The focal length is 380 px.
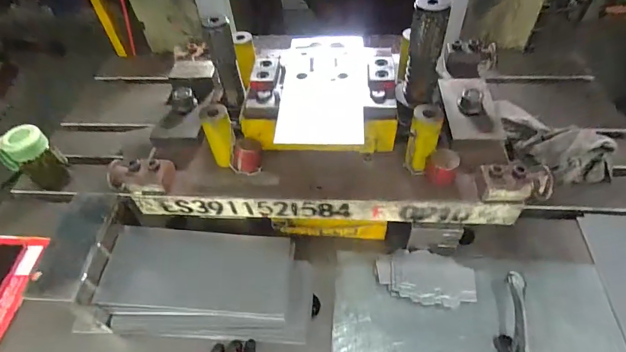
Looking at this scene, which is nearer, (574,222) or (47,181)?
(574,222)

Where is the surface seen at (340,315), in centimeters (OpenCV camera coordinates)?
(4.1, 20.8, 56.2)

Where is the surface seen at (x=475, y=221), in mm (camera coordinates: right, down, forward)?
(241, 67, 561)

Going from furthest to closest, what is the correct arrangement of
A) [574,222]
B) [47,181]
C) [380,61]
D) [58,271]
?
[47,181] > [574,222] > [380,61] > [58,271]

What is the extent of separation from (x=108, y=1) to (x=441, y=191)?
1131 mm

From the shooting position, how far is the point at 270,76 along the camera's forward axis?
0.58 metres

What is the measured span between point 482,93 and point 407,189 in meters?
0.22

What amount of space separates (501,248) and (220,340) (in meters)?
0.46

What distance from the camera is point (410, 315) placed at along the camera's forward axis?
55.2 cm

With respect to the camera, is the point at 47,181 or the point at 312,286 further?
the point at 47,181

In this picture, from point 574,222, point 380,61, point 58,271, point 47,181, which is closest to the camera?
point 58,271

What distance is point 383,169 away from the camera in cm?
57.0

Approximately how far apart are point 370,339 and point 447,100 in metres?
0.40

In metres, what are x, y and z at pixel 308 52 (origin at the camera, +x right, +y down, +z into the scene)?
(-0.008, -0.210, 0.643)

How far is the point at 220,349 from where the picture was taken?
0.54 metres

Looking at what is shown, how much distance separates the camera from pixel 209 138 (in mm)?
563

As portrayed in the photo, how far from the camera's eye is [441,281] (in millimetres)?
560

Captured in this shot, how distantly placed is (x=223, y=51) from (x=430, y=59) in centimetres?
30.4

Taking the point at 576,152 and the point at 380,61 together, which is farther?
the point at 576,152

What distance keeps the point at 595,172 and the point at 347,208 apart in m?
0.49

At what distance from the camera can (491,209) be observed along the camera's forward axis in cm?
53.1

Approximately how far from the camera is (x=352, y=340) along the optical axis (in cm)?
54.0

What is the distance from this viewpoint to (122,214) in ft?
1.90
